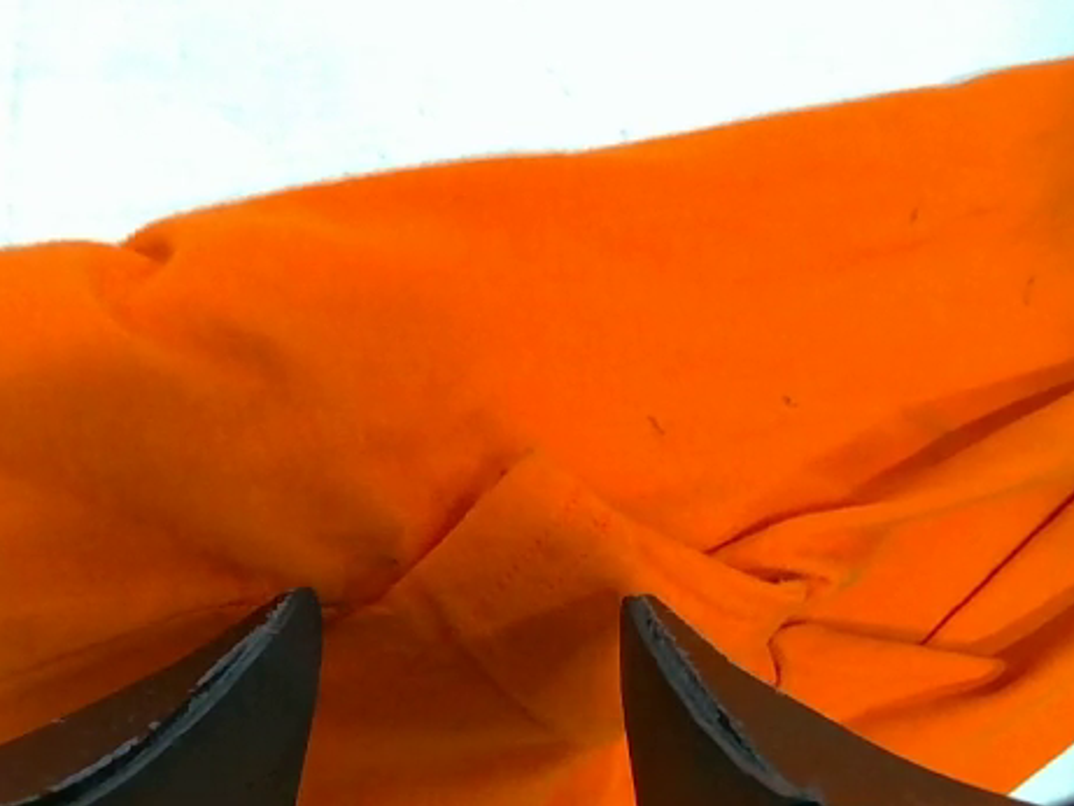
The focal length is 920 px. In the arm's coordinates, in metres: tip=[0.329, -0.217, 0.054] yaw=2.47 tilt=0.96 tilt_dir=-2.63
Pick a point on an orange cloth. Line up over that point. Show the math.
Orange cloth: at (877, 383)
Going straight down, the gripper lands at: (430, 597)
Error right in the picture: about 0.129 m
Error up in the picture: about 0.047 m
Picture right, in the arm's axes = (cos(yaw), sin(yaw)) = (cos(2.47), sin(2.47)) = (-0.783, 0.622)
Picture up, in the arm's axes = (-sin(yaw), cos(yaw)) = (-0.622, -0.783)
Move = error right * picture right + error up * picture up = 0.129 * (-0.783, 0.622) + 0.047 * (-0.622, -0.783) = (-0.130, 0.043) m
New position = tip + move = (0.329, -0.217) + (-0.130, 0.043) = (0.199, -0.174) m
Distance to move = sqrt((-0.130)^2 + 0.043^2) = 0.137 m
Lined up already (within 0.02 m)? 0.137 >= 0.02, so no
